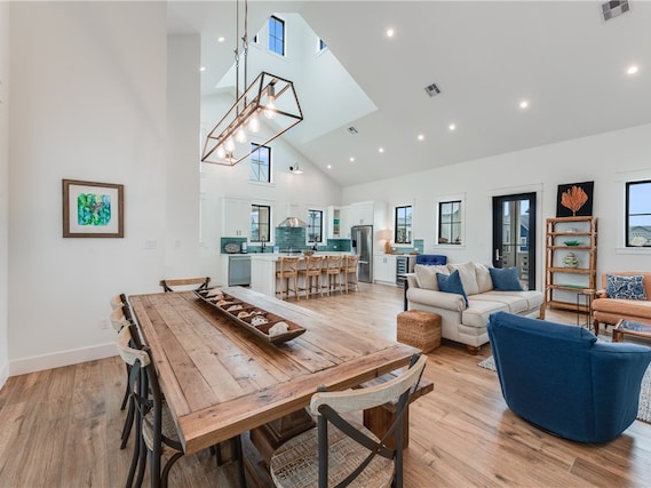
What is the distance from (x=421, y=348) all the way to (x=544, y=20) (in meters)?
4.67

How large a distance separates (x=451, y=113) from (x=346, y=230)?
4.96m

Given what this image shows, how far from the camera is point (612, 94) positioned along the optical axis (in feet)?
14.8

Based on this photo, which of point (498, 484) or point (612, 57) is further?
point (612, 57)

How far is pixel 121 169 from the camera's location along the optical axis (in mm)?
3462

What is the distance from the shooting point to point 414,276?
4.05 meters

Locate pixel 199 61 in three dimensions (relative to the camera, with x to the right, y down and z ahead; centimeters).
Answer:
(-196, -288, 488)

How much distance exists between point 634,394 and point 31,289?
4.95 metres

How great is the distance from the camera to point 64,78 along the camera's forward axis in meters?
3.16

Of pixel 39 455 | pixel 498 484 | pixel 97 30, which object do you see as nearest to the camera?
pixel 498 484

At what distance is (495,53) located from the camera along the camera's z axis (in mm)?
4613

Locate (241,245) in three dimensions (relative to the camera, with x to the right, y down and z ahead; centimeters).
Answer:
(-231, 3, 862)

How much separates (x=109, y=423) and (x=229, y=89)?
8.01m

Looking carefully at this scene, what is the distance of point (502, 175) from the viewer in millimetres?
6540

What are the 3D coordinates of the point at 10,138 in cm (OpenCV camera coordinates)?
(-286, -96, 292)

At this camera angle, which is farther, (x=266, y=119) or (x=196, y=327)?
(x=266, y=119)

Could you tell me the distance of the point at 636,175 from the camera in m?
4.81

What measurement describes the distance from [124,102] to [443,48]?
4.66 meters

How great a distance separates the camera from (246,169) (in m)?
8.75

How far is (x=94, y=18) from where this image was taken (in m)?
3.27

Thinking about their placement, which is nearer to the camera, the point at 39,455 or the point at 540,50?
the point at 39,455

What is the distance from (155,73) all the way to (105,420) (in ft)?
11.6

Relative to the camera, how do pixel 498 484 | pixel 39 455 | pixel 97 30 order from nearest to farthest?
pixel 498 484, pixel 39 455, pixel 97 30
